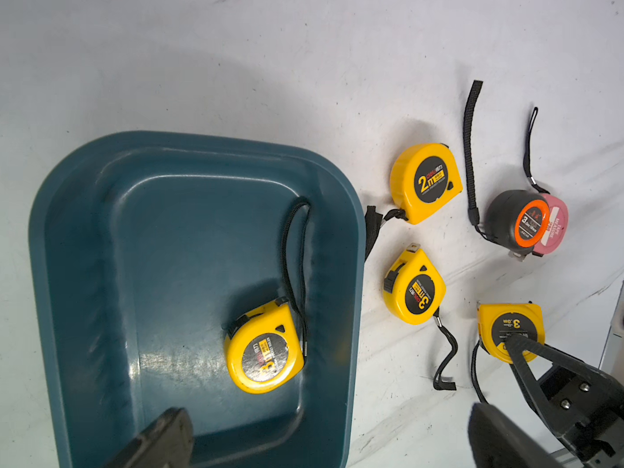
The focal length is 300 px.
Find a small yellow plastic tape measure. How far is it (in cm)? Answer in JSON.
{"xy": [423, 176], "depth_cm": 24.1}
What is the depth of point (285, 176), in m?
0.22
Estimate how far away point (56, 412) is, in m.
0.14
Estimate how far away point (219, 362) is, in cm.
23.5
